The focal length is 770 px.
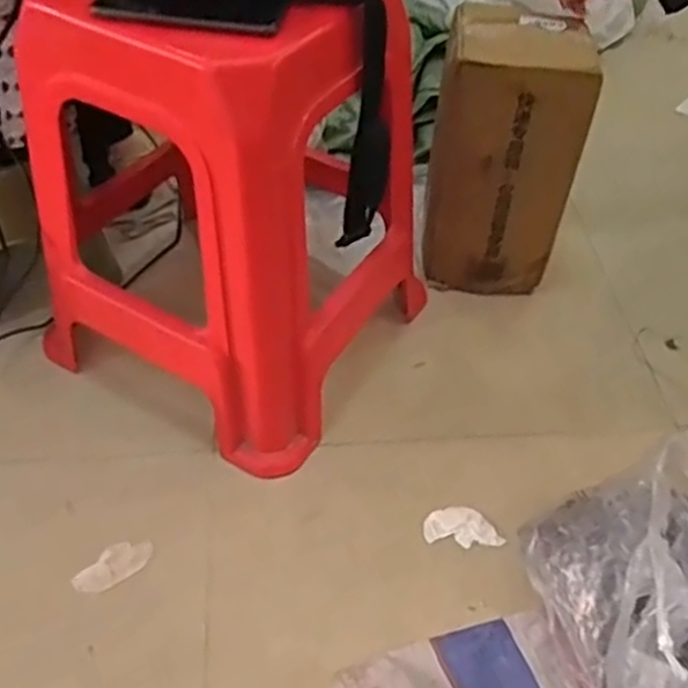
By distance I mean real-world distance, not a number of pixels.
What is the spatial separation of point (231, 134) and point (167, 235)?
0.573 meters

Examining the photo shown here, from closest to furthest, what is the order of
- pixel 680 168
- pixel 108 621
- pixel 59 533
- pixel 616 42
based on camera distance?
1. pixel 108 621
2. pixel 59 533
3. pixel 680 168
4. pixel 616 42

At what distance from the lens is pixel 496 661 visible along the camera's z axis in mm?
806

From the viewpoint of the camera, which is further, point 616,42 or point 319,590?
point 616,42

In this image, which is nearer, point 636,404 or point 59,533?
point 59,533

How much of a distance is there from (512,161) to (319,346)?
0.372 meters

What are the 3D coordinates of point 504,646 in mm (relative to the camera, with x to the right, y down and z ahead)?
(169, 318, 818)

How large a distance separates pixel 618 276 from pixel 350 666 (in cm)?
76.8

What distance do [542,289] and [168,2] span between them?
719 millimetres

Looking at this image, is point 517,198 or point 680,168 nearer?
point 517,198

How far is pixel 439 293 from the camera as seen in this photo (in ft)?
3.841

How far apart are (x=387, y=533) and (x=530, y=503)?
17.6cm

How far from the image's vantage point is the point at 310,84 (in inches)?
27.78

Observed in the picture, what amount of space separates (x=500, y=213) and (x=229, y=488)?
1.692 feet

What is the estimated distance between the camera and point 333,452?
0.942 meters

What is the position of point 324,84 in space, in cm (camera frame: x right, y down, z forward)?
(-1.9, -24.6, 72.9)

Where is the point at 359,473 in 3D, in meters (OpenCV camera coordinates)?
(0.018, 0.154, 0.926)

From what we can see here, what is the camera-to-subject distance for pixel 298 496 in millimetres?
905

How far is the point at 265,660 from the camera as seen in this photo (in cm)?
79.9

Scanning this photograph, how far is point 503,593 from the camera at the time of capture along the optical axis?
85.3 cm

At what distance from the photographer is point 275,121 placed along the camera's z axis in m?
0.669

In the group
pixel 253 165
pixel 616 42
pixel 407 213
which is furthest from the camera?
pixel 616 42

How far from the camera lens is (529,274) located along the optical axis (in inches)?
45.31
